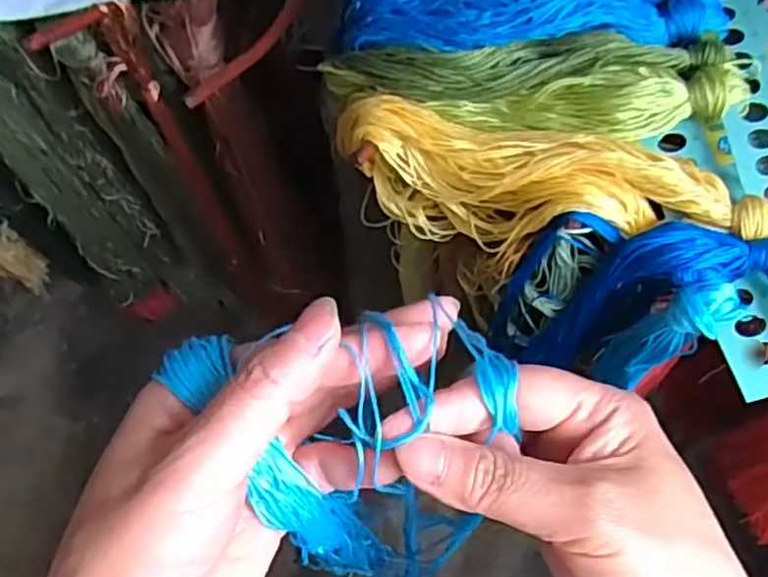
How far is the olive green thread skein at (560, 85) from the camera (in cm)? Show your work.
Edges: (319, 71), (749, 93)
Real size ≈ 20.3 cm
Apparent size = √((749 - 319)² + (93 - 71)²) = 431 px
Focal length ≈ 700 px
Depth = focal length × real size / apparent size = 700 × 20.3 / 431 = 33.0 cm
